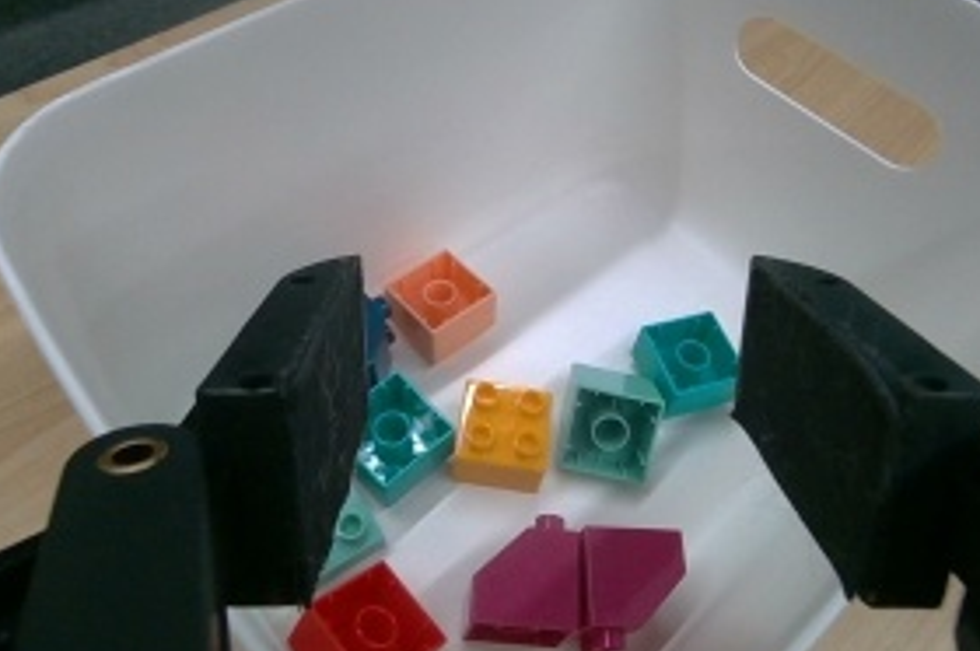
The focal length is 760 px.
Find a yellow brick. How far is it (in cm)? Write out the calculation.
Pixel: (505, 432)
Edges: (498, 484), (512, 387)
Size in pixels = √((512 - 498)² + (484 - 387)²) = 98 px
Real size ≈ 3.4 cm
Depth = focal length × real size / size in pixels = 760 × 3.4 / 98 = 26.4 cm
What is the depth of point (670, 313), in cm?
32.6
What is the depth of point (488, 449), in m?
0.258
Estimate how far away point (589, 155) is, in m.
0.349
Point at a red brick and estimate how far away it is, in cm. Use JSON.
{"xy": [369, 631], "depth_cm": 22.4}
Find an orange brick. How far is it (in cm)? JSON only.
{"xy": [442, 302], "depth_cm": 30.0}
